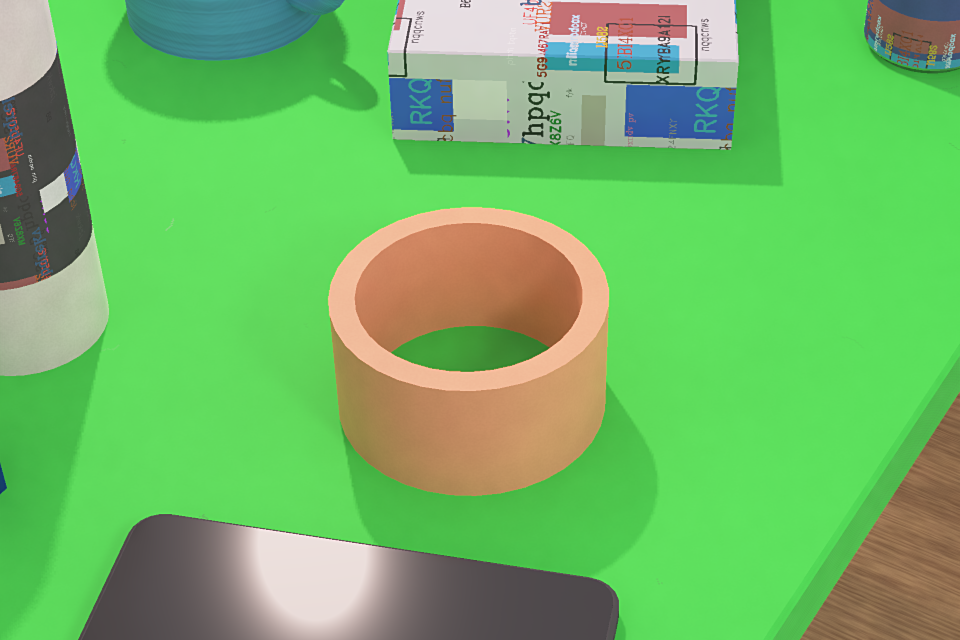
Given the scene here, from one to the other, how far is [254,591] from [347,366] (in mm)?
80

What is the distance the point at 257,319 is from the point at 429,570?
14.5cm

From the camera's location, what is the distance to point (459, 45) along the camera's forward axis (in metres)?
0.745

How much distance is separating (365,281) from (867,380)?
0.180 metres

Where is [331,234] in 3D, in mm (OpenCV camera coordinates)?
(-57, -33, 727)

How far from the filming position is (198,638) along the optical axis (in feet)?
1.866

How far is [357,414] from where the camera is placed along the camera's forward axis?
0.624 m

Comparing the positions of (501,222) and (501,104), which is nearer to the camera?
(501,222)

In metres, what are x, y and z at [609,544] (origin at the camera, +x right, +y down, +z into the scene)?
(0.042, 0.072, 0.605)

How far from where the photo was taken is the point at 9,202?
0.621 m

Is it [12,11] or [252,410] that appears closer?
[12,11]

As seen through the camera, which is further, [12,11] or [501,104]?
[501,104]

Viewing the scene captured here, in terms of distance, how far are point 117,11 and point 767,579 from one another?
0.425 metres

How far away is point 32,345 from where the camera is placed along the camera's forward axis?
0.662m

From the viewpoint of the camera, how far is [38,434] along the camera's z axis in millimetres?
648

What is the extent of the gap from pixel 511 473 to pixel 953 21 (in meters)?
0.302

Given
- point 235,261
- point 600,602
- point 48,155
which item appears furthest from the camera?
point 235,261

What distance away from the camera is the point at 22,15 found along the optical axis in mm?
589

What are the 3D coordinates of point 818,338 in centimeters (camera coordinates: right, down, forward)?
(12.2, 0.7, 67.7)

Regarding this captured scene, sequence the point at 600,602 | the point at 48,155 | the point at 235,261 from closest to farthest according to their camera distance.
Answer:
the point at 600,602, the point at 48,155, the point at 235,261

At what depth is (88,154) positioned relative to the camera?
2.523 ft

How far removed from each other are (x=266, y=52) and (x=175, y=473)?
255 millimetres

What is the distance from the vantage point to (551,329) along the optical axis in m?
0.669
